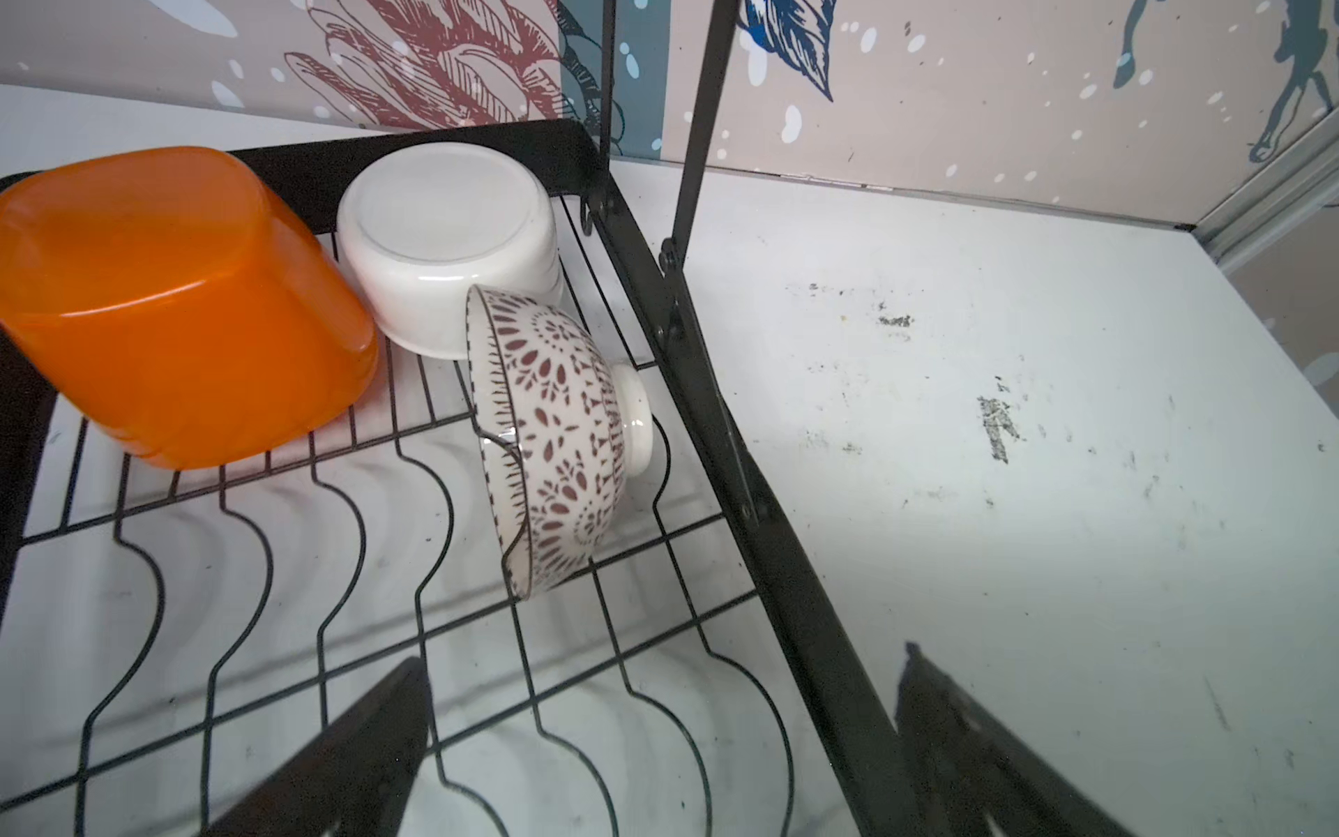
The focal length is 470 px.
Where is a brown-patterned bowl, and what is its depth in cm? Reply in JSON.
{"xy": [557, 434], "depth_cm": 14.7}
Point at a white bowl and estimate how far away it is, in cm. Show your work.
Pixel: (450, 232)
Edges: (364, 293), (545, 190)
Size in pixels = √((545 − 364)² + (293 − 190)²) = 208 px
True size ≈ 10.0 cm
Distance = focal length × true size / size in pixels = 470 × 10.0 / 208 = 22.6 cm
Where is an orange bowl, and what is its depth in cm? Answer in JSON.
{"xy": [180, 303], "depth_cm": 16.6}
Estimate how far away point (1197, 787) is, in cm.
21.6
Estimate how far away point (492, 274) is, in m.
0.22
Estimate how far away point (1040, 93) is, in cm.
39.5
